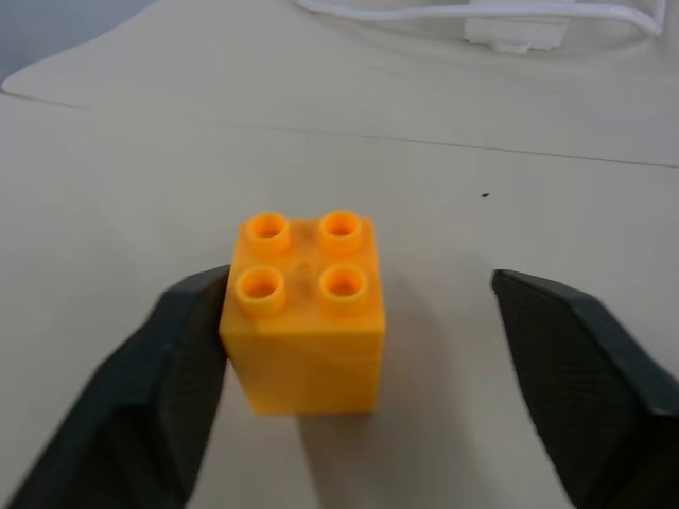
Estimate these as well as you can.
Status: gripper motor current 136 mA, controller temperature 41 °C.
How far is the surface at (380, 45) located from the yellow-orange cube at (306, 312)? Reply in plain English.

Roughly 24 centimetres in a straight line.

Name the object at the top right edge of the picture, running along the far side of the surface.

A white cable

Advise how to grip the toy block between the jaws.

Center the jaws, then close gently on its flat sides

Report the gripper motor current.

136 mA

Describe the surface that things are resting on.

A plain, pale, off-white surface

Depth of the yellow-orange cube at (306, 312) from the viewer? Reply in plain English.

Maybe 8 centimetres.

